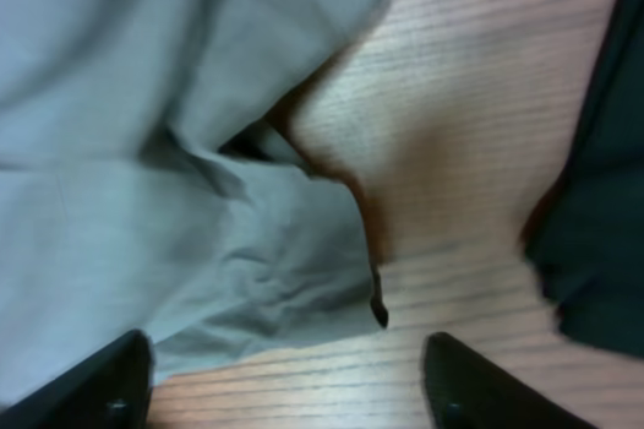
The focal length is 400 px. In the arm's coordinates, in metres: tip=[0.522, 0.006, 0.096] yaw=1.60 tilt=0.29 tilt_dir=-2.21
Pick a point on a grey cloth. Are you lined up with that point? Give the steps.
Grey cloth: pixel (89, 228)
Going straight down, the gripper lands at: (333, 236)
Error right in the image ≈ -0.136 m
Error up in the image ≈ -0.009 m (measured in the arm's xy plane; from this camera angle, the point appears above the landing spot)
Image right, in the arm's axes = (cos(yaw), sin(yaw)) = (cos(1.60), sin(1.60)) = (-0.029, 1.000)
Image up, in the arm's axes = (-sin(yaw), cos(yaw)) = (-1.000, -0.029)
Move = error right × image right + error up × image up = -0.136 × (-0.029, 1.000) + (-0.009) × (-1.000, -0.029) = (0.013, -0.136) m
Target = tip + move = (0.522, 0.006) + (0.013, -0.136) = (0.535, -0.130) m
Length of the move = √(0.013² + (-0.136)²) = 0.137 m
Lined up (within 0.02 m)? 0.137 ≥ 0.02, so no
